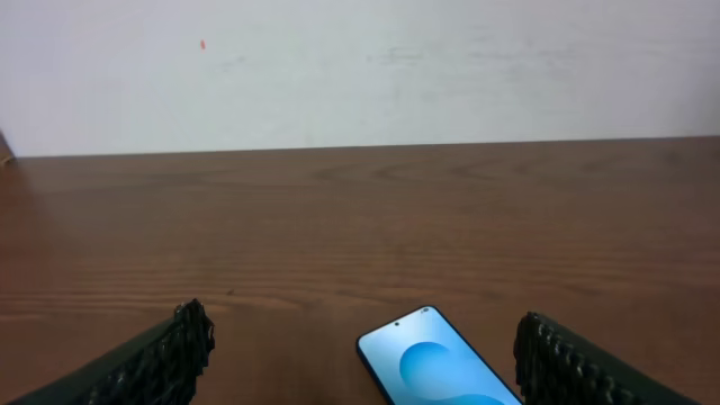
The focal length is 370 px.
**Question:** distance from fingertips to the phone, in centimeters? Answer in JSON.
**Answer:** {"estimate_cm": 18.5}

